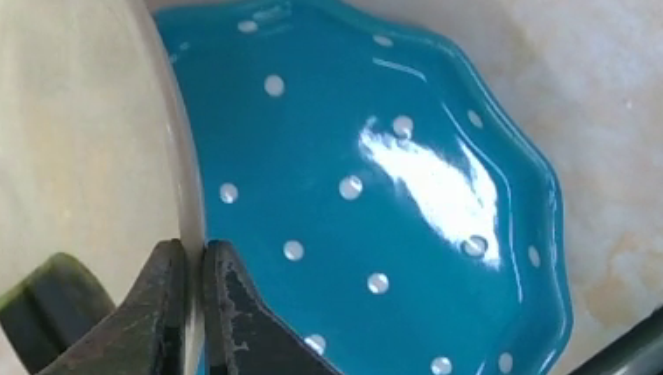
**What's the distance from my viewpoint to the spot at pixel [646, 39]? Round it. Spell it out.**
Twenty-five centimetres.

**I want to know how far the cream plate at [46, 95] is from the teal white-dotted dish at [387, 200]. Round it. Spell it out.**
Thirteen centimetres.

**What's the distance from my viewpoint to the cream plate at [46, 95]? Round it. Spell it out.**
Nineteen centimetres.

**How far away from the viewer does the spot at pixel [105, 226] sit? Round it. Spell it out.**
Nineteen centimetres.

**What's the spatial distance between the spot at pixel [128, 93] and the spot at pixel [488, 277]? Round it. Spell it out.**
Sixteen centimetres.

